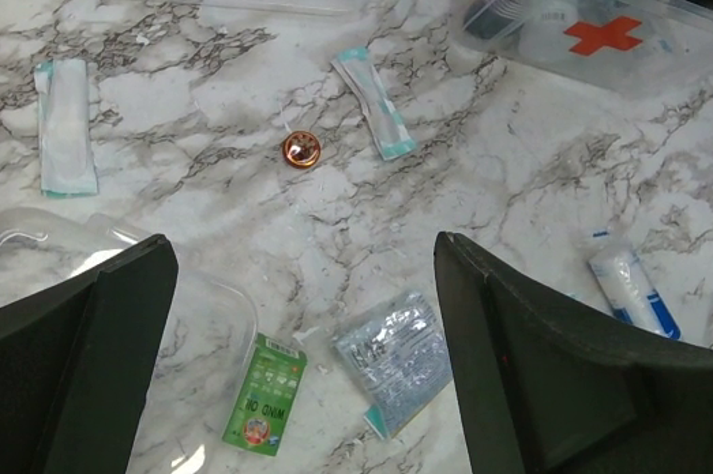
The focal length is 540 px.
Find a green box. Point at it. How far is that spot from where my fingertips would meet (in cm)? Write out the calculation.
Where the fingertips would meet: pixel (303, 245), depth ~ 14.9 cm
Green box: pixel (262, 409), depth ~ 30.9 cm
Forward = object depth - fingertip depth = 30.9 - 14.9 = 16.0 cm
Right of the fingertips ~ -3.2 cm
Down from the fingertips ~ 11.5 cm
Total distance = sqrt(forward**2 + right**2 + down**2) = sqrt(16.0**2 + (-3.2)**2 + 11.5**2) = 20.0 cm
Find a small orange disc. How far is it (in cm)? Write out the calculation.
Location: (301, 147)
Opposite edges: (282, 149), (321, 149)
Apparent span = 321 - 282 = 39 px
Physical span ~ 2.6 cm
Distance from the camera = focal length * physical span / apparent span = 540 * 2.6 / 39 = 36.0 cm
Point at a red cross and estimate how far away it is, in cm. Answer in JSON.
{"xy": [592, 36], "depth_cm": 39.4}
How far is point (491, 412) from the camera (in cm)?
10.1
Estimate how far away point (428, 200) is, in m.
0.394
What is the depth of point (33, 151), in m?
0.323
